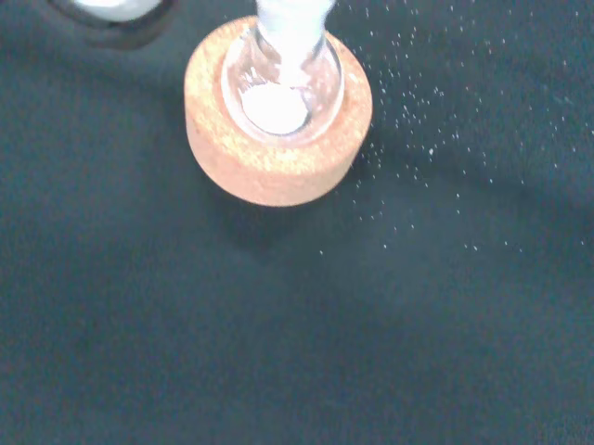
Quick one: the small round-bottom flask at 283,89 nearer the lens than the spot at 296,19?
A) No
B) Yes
A
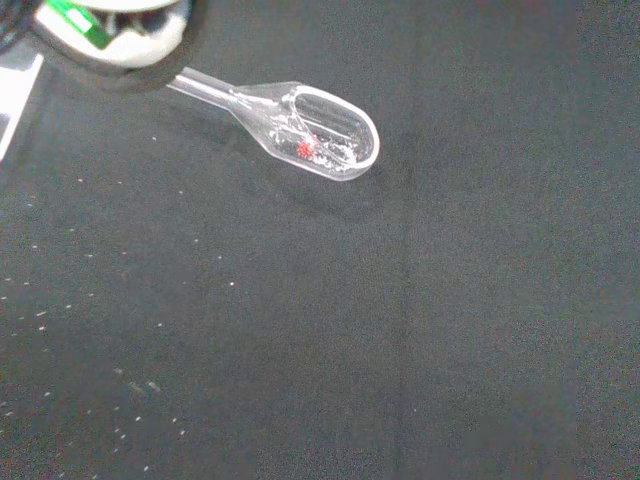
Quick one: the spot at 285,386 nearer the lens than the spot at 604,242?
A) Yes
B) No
A
